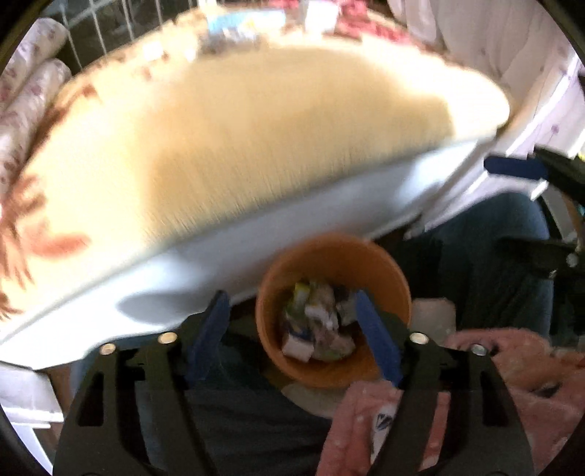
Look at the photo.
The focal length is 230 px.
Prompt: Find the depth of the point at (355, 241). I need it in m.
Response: about 0.351 m

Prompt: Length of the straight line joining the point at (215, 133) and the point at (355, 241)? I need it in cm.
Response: about 28.2 cm

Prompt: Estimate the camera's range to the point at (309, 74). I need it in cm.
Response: about 14.0 cm

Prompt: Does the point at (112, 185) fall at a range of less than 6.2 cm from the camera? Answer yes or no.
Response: no

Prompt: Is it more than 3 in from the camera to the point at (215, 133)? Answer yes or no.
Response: yes

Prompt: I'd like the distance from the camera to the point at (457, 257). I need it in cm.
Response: about 29.6 cm

